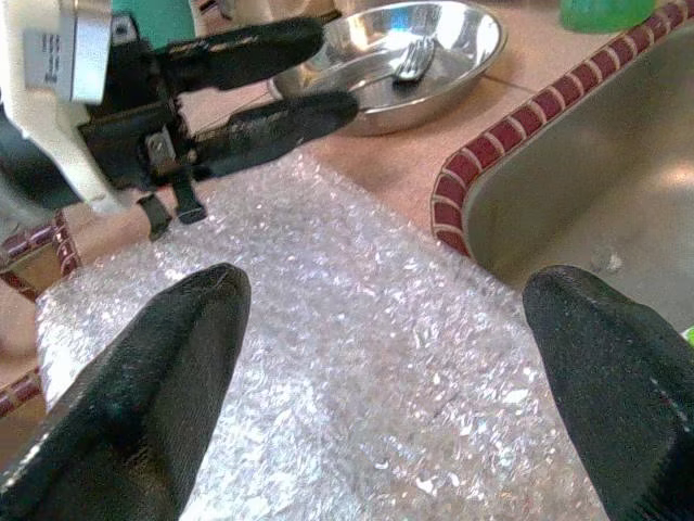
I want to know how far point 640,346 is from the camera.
About 6.5 centimeters
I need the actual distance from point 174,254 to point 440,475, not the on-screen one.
About 16.8 centimeters
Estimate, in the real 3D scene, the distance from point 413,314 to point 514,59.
About 23.9 centimeters
